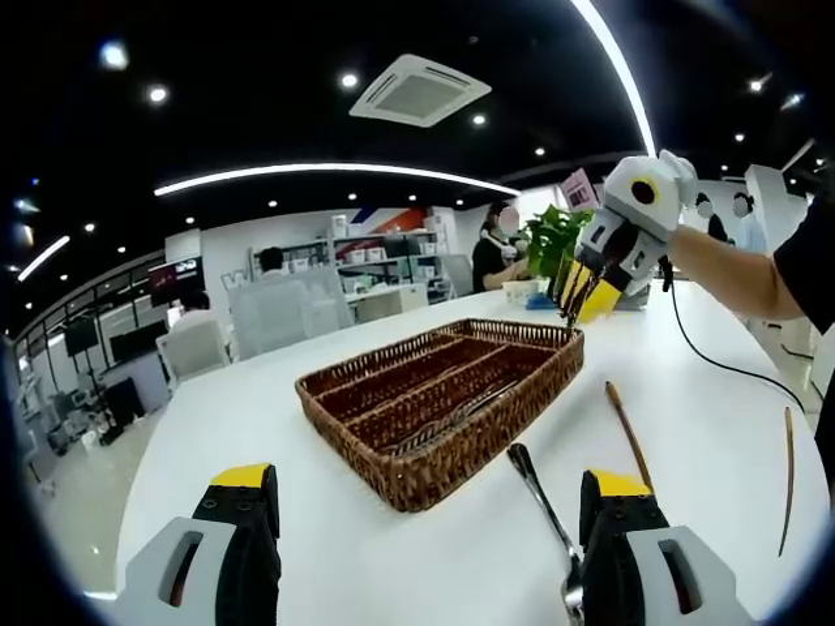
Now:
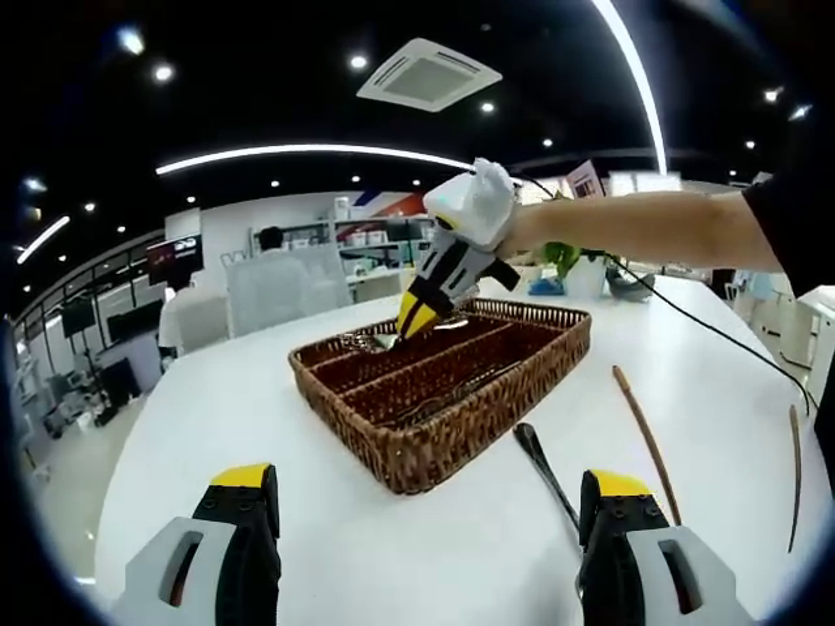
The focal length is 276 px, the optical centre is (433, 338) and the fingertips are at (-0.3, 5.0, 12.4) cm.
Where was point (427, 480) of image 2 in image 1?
[427, 499]
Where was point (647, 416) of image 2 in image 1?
[637, 433]
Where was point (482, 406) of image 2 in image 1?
[476, 430]
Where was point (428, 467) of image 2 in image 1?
[428, 488]
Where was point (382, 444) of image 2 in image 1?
[385, 469]
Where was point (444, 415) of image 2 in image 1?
[440, 442]
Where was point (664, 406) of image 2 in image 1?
[655, 422]
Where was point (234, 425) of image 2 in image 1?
[244, 450]
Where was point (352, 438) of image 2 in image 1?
[358, 463]
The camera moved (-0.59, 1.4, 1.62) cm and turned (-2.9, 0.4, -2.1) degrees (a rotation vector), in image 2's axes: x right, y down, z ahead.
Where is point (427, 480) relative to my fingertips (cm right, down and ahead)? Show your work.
In image 1: (427, 499)
Lens distortion: too large to triangulate
Depth ~ 16.3 cm
Right of the camera ~ -0.4 cm
Down from the camera ~ 9.3 cm
From the fingertips = (right, down, depth) - fingertips = (-0.4, 9.3, 16.3) - (-0.3, 5.0, 12.4) = (-0.1, 4.3, 3.9) cm
Would closing now pinch that exact spot? no
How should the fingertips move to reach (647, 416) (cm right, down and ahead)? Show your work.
In image 1: (637, 433)
Lens distortion: too large to triangulate
Depth ~ 18.9 cm
Right of the camera ~ 19.7 cm
Down from the camera ~ 7.2 cm
From the fingertips = (right, down, depth) - fingertips = (19.7, 7.2, 18.9) - (-0.3, 5.0, 12.4) = (20.0, 2.2, 6.5) cm
Would closing now pinch that exact spot? no
